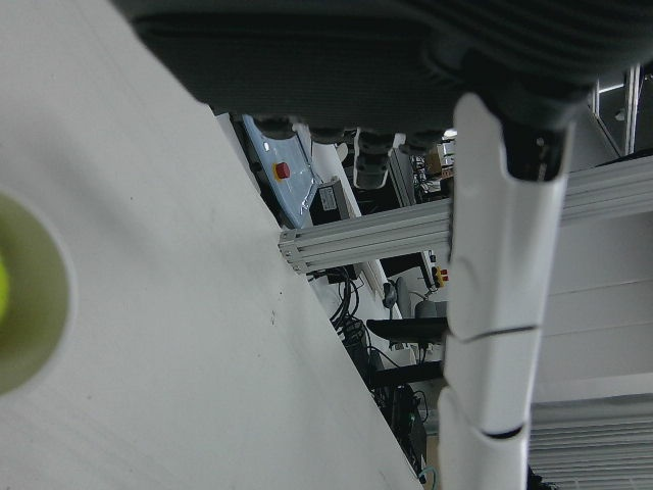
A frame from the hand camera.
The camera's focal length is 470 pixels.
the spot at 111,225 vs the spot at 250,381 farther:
the spot at 250,381
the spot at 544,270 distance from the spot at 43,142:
339mm
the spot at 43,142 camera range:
331mm
